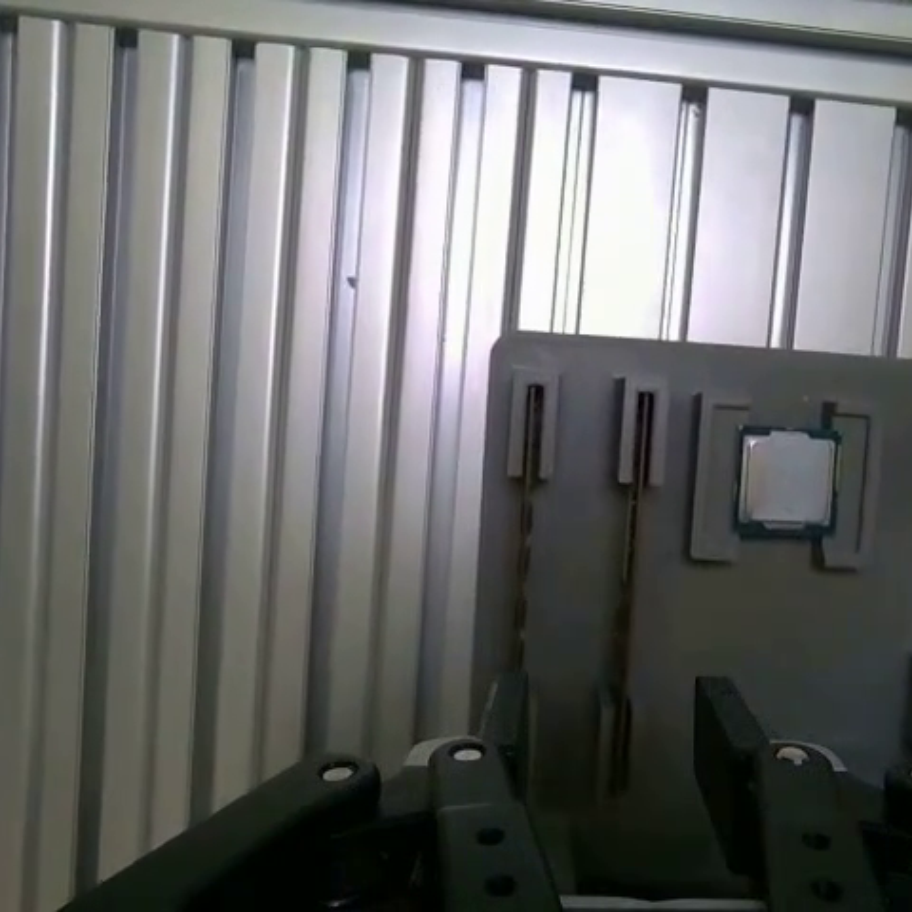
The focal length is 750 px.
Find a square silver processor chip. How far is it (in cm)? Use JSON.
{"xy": [789, 466], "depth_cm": 25.5}
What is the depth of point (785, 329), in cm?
27.1
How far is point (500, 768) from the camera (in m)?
0.108
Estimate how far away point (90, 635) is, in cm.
26.8
